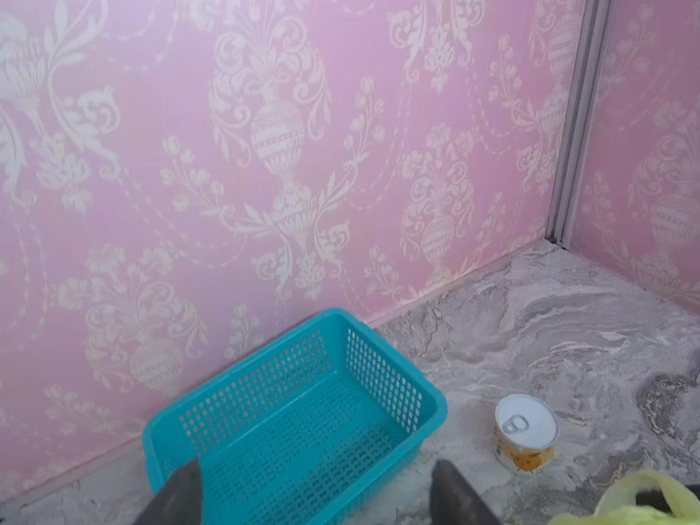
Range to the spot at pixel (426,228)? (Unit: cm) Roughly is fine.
I'd say 80 centimetres.
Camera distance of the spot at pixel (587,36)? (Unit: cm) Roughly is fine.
Roughly 76 centimetres from the viewpoint.
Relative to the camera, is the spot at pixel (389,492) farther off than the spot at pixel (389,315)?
No.
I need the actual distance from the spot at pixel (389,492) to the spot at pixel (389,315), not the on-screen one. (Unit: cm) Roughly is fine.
Close to 33 centimetres.
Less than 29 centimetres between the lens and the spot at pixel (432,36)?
No.
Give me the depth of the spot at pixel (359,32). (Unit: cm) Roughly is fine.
Estimated at 57 centimetres.
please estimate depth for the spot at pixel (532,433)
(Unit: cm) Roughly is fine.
It's 54 centimetres away.
